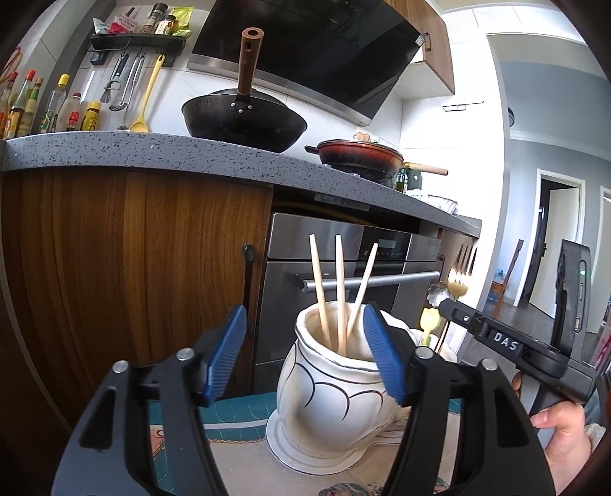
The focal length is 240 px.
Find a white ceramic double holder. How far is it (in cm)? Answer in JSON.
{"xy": [336, 409], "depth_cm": 11.7}
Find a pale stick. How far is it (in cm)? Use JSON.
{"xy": [338, 274], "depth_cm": 18.3}
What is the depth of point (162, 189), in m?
0.26
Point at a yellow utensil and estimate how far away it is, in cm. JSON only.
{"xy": [138, 126], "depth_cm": 58.0}
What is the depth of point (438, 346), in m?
0.19
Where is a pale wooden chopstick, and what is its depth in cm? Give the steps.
Location: (374, 248)
Edges: (346, 339), (377, 243)
Span in pixels = √((377 − 346)² + (339 − 243)²) = 101 px
True span ≈ 8.1 cm
Depth = focal length × true span ÷ span in pixels = 240 × 8.1 ÷ 101 = 19.2 cm
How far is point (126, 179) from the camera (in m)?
0.23
